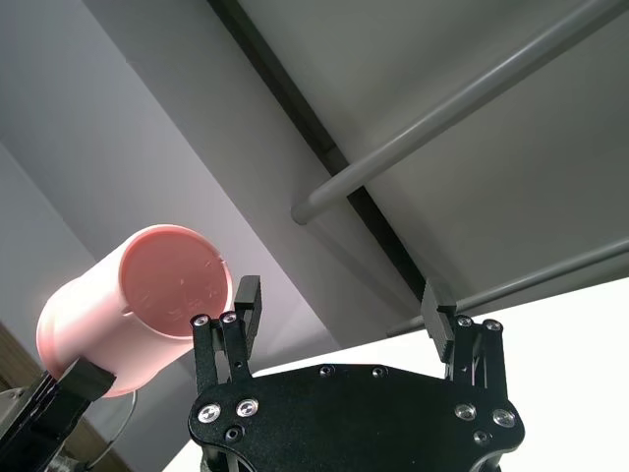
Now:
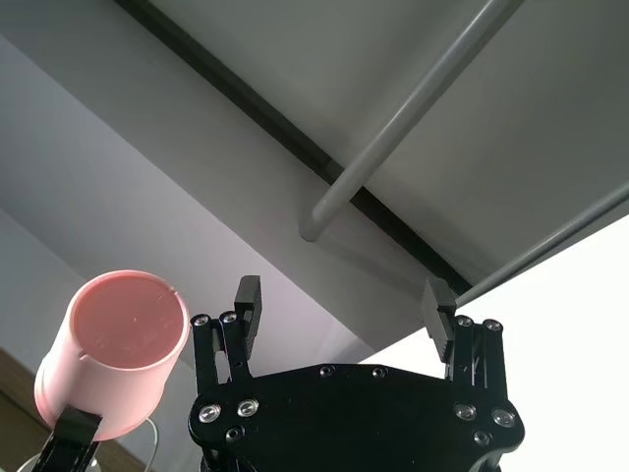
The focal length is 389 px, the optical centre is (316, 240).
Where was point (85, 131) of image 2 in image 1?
[92, 51]
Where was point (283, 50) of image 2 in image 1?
[317, 25]
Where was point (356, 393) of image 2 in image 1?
on the gripper
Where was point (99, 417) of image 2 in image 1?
[113, 376]
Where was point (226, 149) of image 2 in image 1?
[236, 111]
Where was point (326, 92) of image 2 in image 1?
[350, 80]
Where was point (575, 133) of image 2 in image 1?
[574, 183]
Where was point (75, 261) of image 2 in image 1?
[45, 185]
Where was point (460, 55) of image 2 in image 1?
[497, 81]
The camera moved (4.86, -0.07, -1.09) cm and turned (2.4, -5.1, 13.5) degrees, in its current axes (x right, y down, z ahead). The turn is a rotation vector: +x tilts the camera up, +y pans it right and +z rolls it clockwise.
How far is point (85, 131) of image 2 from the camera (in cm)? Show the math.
Match in image 1: (92, 51)
Lens distortion: small
Corrected for the turn = (92, 51) rotated by (-2.4, 5.1, -13.5) degrees = (106, 129)
Parallax in x = 106 - 85 = 21 px
Pixels from centre = 106 - 316 = -210 px
Depth = (focal length * move right - pixels from centre * move ahead) / parallax = (389 * 4.86 - (-210) * (-1.09)) / 21 = (1890.54 - 228.9) / 21 = 1661.64 / 21 = 79.1 cm
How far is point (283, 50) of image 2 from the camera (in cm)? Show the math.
Match in image 1: (317, 25)
Lens distortion: small
Corrected for the turn = (317, 25) rotated by (-2.4, 5.1, -13.5) degrees = (304, 47)
Parallax in x = 304 - 283 = 21 px
Pixels from centre = 304 - 316 = -12 px
Depth = (focal length * move right - pixels from centre * move ahead) / parallax = (389 * 4.86 - (-12) * (-1.09)) / 21 = (1890.54 - 13.08) / 21 = 1877.46 / 21 = 89.4 cm
